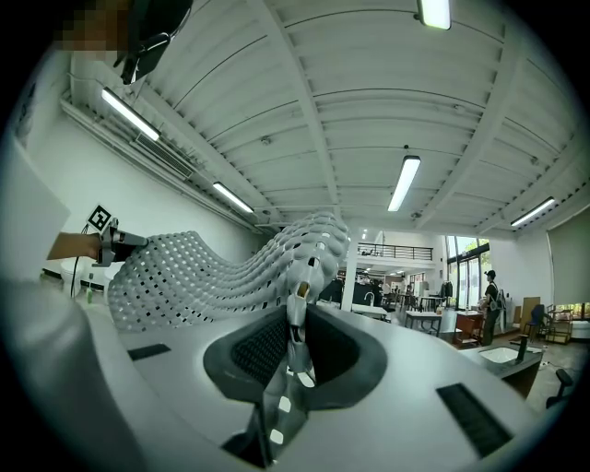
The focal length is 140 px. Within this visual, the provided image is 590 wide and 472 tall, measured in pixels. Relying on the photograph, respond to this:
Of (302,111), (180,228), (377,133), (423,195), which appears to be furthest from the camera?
(180,228)

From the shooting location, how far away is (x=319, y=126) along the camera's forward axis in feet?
4.124

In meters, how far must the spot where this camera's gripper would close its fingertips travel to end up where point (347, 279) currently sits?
3.153

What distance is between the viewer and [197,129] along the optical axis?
146.2cm

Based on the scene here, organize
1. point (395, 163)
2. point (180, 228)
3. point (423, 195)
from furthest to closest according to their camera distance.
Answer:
point (180, 228)
point (423, 195)
point (395, 163)

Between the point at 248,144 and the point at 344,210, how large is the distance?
92.94 inches

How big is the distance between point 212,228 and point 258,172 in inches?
86.81

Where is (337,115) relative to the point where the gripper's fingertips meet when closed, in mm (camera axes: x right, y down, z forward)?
(434, -1349, 1064)

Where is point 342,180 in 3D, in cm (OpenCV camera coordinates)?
(74.7, -95.5, 216.7)

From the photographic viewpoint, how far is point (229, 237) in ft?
13.201

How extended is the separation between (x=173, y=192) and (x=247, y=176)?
1.856m

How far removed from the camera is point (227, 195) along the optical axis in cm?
256.0

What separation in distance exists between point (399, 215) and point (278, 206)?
2.862 m

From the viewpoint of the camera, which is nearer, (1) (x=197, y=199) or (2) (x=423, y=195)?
(2) (x=423, y=195)

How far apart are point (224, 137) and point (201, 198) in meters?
1.842

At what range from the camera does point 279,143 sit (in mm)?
1670

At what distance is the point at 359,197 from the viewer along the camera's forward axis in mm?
2528

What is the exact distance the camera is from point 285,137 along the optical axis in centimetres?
157.1

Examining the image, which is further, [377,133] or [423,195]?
[423,195]

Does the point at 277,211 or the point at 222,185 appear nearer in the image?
the point at 222,185

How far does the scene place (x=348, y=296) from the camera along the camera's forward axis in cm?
277.7

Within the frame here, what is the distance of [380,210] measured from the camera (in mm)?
2778

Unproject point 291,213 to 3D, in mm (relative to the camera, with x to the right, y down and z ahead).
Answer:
(-165, -674, 3862)

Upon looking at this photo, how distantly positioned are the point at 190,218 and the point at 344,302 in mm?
4092

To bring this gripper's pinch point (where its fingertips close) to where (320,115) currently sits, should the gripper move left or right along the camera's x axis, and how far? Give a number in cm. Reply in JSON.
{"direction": "right", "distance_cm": 25.1}

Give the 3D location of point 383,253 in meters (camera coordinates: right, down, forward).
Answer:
(2.790, 0.536, 4.071)

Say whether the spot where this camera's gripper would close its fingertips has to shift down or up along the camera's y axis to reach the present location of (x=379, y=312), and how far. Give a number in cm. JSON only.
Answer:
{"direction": "down", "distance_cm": 146.5}
